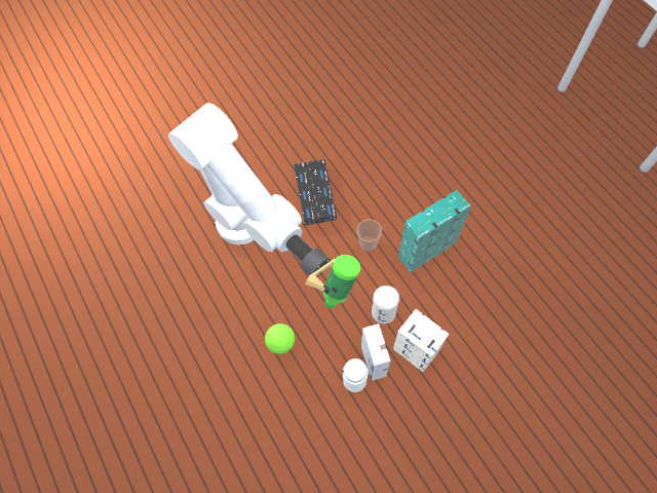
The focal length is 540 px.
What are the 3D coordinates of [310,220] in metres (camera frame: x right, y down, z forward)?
(-0.051, -0.075, 1.559)

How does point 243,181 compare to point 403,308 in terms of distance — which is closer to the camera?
point 243,181

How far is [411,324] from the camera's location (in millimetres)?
1271

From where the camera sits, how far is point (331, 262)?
137.4 cm

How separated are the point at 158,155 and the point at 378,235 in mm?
736

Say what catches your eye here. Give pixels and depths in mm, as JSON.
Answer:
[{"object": "jar", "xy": [355, 375], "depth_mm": 1267}, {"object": "box", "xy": [419, 340], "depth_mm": 1253}]

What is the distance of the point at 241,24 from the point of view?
1943 mm

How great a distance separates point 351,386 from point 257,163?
75.5 cm

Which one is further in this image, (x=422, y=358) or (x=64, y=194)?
(x=64, y=194)

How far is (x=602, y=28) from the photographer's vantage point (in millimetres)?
1894

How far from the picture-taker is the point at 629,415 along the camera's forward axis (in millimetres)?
1317

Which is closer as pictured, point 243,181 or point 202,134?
point 202,134

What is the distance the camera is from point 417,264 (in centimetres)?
148.0

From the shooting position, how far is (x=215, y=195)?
4.564 ft

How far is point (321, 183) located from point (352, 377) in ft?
1.987

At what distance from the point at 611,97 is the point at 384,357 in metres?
1.231

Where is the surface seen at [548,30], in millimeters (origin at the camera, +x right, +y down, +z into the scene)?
(790, -776, 1896)

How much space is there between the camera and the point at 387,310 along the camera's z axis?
4.403 ft
